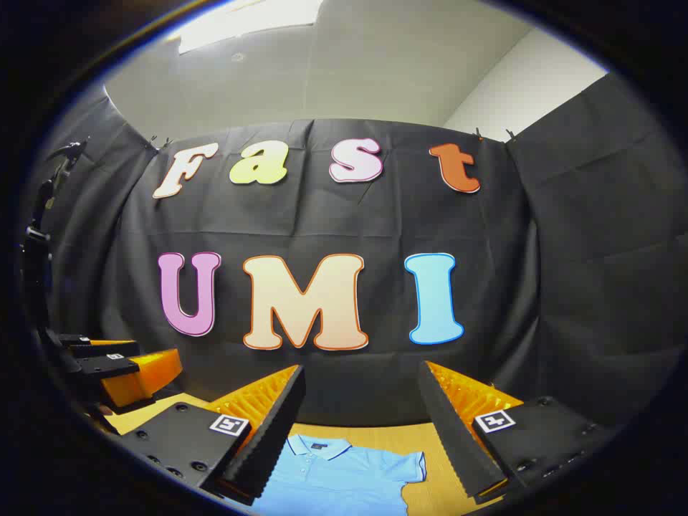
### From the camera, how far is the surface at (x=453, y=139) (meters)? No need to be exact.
The depth of the surface at (x=453, y=139) is 0.93 m.

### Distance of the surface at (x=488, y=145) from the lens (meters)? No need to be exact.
In camera coordinates, the surface at (x=488, y=145) has a depth of 0.92 m.

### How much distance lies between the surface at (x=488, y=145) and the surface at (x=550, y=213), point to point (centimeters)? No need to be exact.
distance from the surface at (x=488, y=145) to the surface at (x=550, y=213) is roughly 58 cm

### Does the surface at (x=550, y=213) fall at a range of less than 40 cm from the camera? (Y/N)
N

